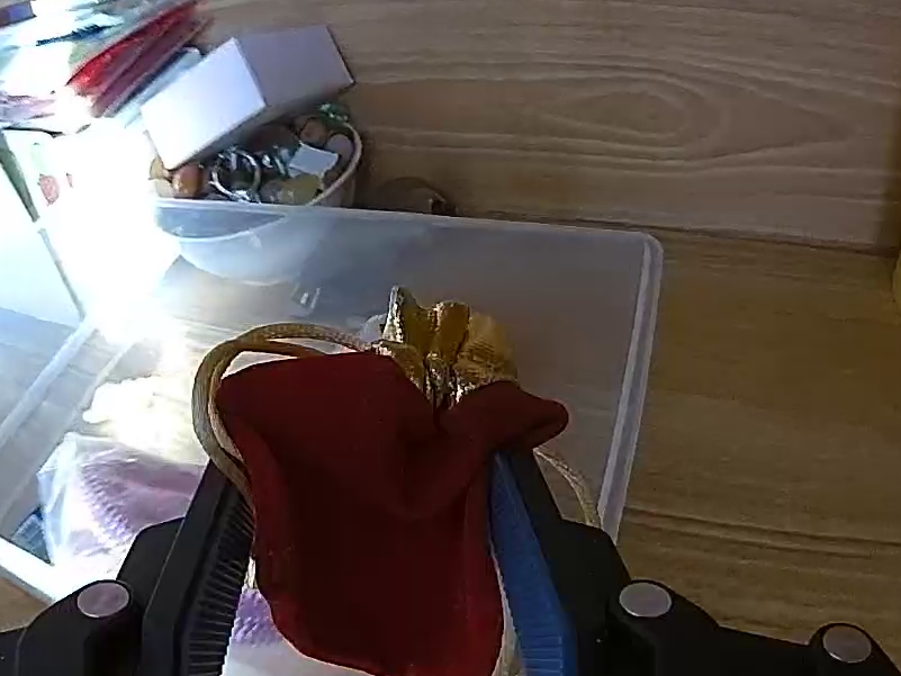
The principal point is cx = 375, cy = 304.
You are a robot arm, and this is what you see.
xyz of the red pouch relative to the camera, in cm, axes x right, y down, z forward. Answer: [0.2, 3.4, 11.1]
